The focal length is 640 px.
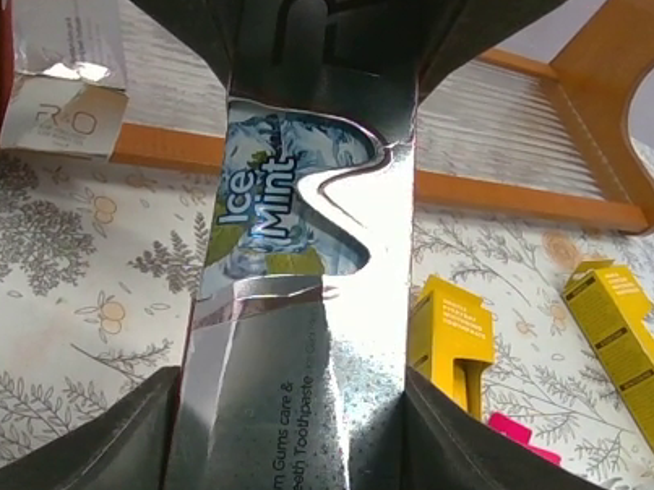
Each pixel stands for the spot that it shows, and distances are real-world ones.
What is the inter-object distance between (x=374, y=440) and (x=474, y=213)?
0.350m

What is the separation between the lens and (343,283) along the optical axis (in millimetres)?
134

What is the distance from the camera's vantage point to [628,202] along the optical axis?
0.533m

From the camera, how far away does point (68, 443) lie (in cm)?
9.3

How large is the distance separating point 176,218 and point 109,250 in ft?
0.140

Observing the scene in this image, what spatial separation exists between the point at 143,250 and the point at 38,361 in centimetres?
7.7

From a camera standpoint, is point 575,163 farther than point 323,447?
Yes

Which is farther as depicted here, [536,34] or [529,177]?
[536,34]

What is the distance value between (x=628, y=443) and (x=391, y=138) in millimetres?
328

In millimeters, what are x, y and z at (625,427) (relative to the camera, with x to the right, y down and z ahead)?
(185, 113, 395)

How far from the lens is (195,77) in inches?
15.61

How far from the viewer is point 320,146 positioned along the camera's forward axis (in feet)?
0.481

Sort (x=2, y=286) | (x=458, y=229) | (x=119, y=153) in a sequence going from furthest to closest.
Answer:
(x=458, y=229) → (x=119, y=153) → (x=2, y=286)

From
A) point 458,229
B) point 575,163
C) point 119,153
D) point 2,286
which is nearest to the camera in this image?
point 2,286

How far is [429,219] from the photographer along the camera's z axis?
42.6 cm

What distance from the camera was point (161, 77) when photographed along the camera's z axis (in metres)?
0.381

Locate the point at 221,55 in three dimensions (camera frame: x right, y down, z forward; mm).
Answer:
(-26, -46, 159)

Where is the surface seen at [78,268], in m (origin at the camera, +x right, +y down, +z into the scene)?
(-0.111, 0.011, 0.280)

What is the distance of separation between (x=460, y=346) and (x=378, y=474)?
0.206 meters

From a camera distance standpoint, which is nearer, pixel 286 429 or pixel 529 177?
pixel 286 429

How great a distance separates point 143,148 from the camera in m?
0.309

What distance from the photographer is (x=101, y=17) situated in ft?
0.929

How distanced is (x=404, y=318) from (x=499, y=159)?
0.402 metres
